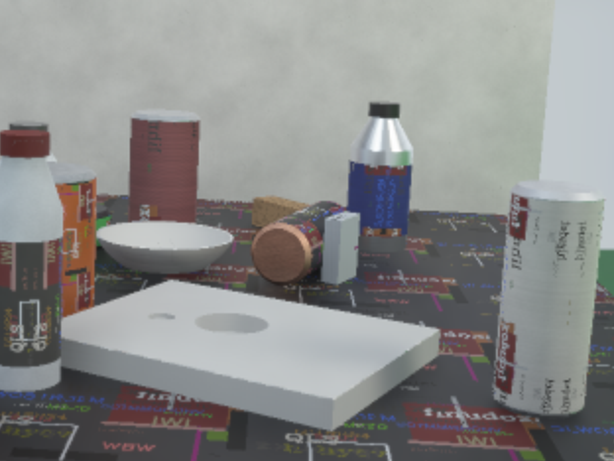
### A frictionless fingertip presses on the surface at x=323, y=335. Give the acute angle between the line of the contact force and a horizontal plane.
90 deg

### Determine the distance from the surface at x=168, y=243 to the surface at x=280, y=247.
15.1 cm

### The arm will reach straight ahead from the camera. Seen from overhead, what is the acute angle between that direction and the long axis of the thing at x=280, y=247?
18 deg

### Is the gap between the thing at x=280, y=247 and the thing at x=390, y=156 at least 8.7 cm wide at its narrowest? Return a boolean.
false

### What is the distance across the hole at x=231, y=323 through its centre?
5.0 cm

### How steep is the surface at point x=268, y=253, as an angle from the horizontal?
90 deg

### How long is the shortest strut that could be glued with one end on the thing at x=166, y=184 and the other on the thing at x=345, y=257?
17.0 cm

